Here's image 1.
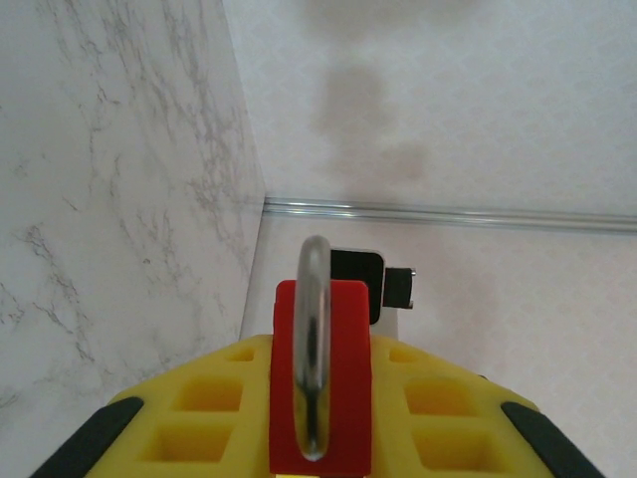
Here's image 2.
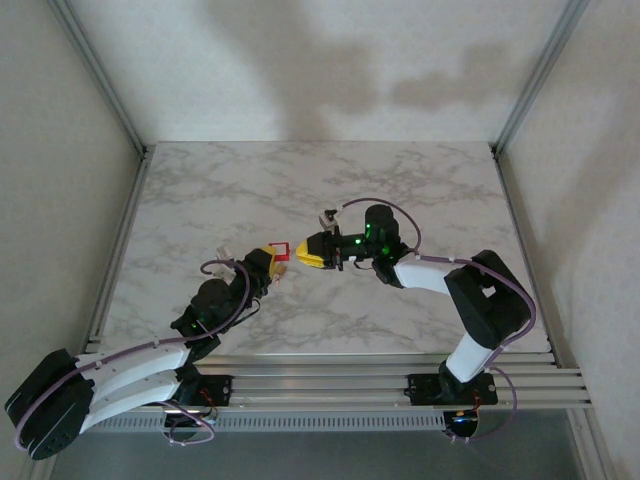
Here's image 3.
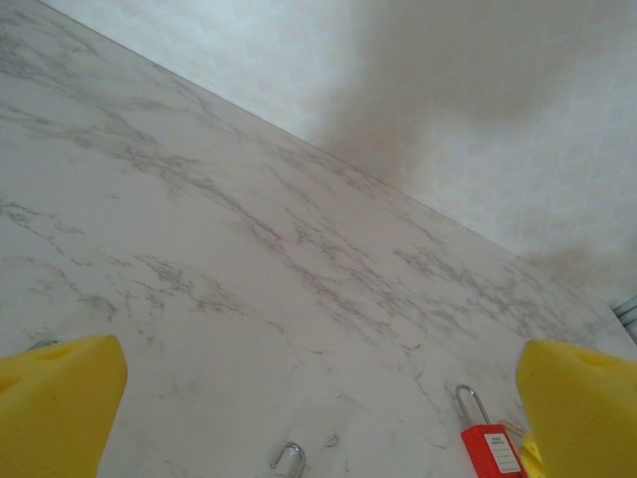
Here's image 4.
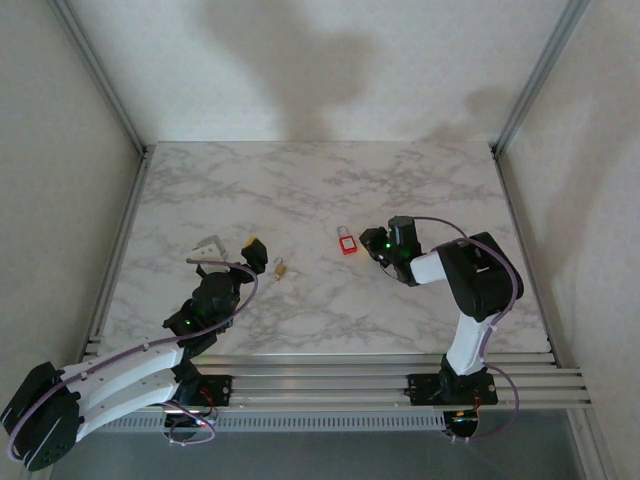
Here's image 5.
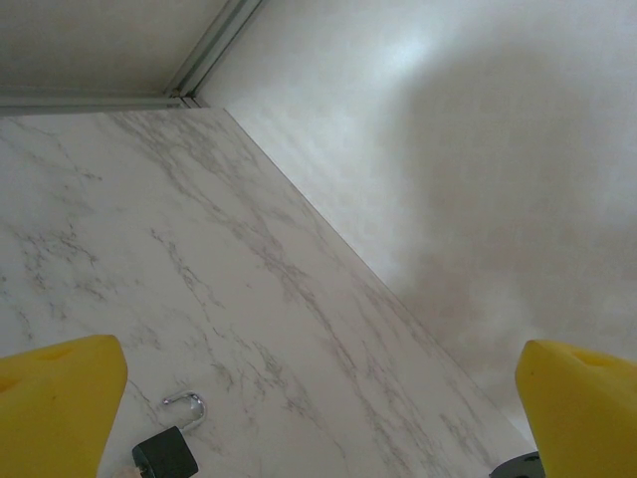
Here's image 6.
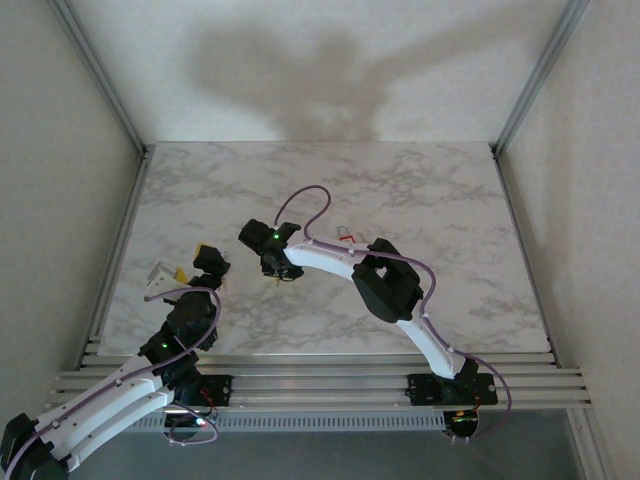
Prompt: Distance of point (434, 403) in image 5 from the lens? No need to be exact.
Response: Point (434, 403) in image 5 sits about 21 inches away.

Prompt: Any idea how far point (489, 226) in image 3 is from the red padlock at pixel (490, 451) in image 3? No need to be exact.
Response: 17 inches or so.

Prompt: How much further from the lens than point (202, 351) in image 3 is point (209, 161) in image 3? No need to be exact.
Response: Roughly 6 inches farther from the camera.

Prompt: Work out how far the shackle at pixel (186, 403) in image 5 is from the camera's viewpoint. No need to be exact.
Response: About 11 inches.

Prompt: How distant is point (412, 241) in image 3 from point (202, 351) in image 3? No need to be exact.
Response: Best guess: 14 inches.

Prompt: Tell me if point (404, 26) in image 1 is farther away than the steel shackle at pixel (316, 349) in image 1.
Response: yes

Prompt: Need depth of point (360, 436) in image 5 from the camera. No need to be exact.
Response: 15 inches from the camera.

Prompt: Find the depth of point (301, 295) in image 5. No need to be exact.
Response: The depth is 18 inches.

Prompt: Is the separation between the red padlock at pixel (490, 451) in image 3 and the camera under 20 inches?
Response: yes

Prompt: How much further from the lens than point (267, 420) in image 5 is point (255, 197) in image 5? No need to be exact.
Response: It's 9 inches deeper.

